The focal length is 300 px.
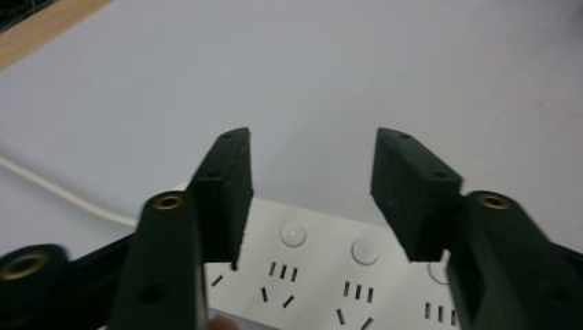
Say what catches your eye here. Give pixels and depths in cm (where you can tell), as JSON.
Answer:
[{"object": "power strip", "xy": [323, 268], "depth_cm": 16.8}, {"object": "cord", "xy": [62, 191]}]

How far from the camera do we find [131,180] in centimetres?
24.0

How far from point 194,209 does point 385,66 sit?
0.816ft

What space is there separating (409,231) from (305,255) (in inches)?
3.80

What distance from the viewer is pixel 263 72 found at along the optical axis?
28.2cm

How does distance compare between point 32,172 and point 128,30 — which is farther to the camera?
point 128,30

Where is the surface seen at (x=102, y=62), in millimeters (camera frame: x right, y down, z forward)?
(-196, -106, 306)

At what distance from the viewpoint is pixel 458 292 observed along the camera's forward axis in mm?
73

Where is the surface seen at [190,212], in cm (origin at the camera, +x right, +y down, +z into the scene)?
(-2.4, 1.1, 7.1)

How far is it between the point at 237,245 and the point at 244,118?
0.19 meters

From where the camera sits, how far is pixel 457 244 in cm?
7.8

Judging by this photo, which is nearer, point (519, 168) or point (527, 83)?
point (519, 168)

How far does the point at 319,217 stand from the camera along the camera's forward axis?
0.18 m

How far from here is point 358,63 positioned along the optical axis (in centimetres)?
27.7

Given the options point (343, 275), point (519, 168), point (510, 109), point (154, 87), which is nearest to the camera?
point (343, 275)

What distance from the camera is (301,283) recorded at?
0.544 feet

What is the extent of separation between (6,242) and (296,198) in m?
0.22

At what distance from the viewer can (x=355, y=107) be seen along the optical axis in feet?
0.83
